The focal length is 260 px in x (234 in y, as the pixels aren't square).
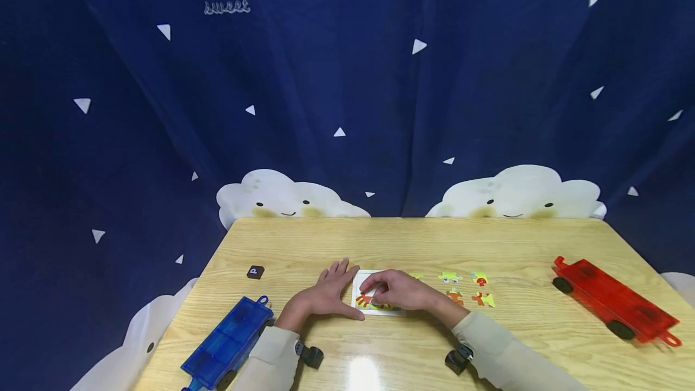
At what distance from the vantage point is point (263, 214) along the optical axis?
76.8cm

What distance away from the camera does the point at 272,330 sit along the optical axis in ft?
1.376

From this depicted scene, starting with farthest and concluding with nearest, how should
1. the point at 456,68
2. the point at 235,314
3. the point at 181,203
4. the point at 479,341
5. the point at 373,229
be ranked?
1. the point at 373,229
2. the point at 181,203
3. the point at 235,314
4. the point at 456,68
5. the point at 479,341

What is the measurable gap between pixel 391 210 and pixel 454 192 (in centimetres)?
16.6

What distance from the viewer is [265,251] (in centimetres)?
67.4

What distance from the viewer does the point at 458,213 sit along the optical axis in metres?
0.697

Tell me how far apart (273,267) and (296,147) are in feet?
1.054

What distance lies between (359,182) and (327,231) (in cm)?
18.6

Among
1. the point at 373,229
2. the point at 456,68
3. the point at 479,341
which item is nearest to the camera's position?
the point at 479,341

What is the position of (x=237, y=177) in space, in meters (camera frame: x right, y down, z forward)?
(-0.268, -0.049, 0.650)

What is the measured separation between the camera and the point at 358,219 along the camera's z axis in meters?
0.733

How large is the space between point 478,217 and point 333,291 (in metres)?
0.454

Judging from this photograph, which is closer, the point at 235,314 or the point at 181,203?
the point at 235,314

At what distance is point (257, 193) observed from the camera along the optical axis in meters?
0.697

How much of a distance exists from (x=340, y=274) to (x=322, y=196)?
22.2 cm

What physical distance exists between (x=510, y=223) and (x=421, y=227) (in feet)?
0.749

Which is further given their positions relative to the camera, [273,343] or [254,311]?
[254,311]

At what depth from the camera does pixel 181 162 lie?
58.5 cm

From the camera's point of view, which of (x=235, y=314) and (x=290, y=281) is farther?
(x=290, y=281)

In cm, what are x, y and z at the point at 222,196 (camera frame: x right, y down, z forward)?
(-33.1, 0.4, 70.5)

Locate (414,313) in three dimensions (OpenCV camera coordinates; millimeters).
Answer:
(137, 257, 507)

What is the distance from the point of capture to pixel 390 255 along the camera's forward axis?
62.1 cm

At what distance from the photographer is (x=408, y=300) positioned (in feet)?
1.431
